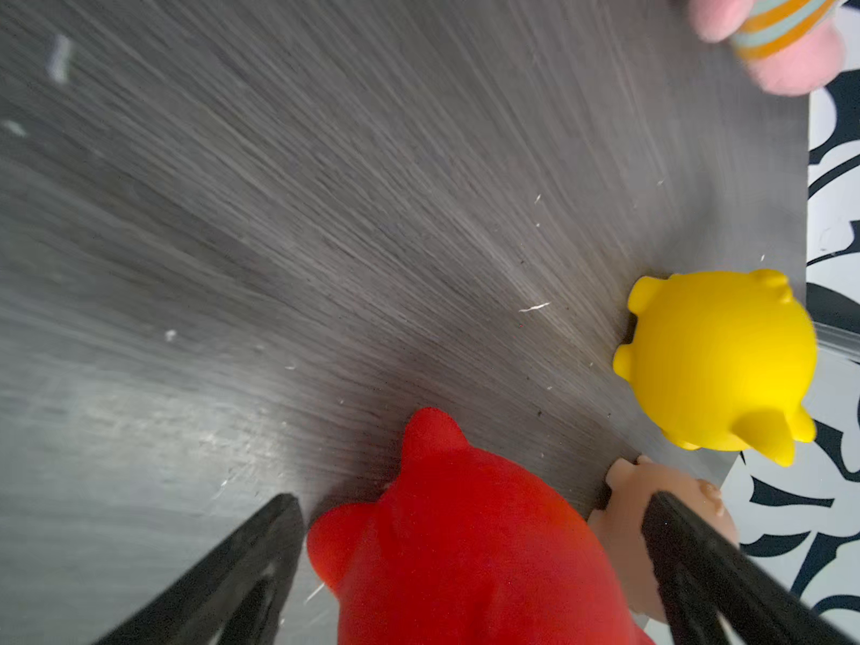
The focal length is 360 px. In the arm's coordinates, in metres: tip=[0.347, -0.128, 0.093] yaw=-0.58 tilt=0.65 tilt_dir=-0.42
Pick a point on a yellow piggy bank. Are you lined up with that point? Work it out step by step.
Yellow piggy bank: at (716, 364)
Going straight down, the gripper lands at: (358, 383)
Error right in the picture ≈ 0.187 m
Error up in the picture ≈ -0.022 m, ignoring height (the point only appears above the landing spot because of the viewpoint)
Picture right, in the arm's axes = (cos(yaw), sin(yaw)) = (cos(-0.58), sin(-0.58)) = (0.836, -0.548)
Picture up, in the arm's axes = (-sin(yaw), cos(yaw)) = (0.548, 0.836)
Move = error right × picture right + error up × picture up = 0.187 × (0.836, -0.548) + (-0.022) × (0.548, 0.836) = (0.144, -0.121) m
New position = tip + move = (0.347, -0.128) + (0.144, -0.121) = (0.491, -0.249) m
Distance to move = √(0.144² + (-0.121)²) = 0.188 m
Lined up (within 0.02 m)? 0.188 ≥ 0.02, so no
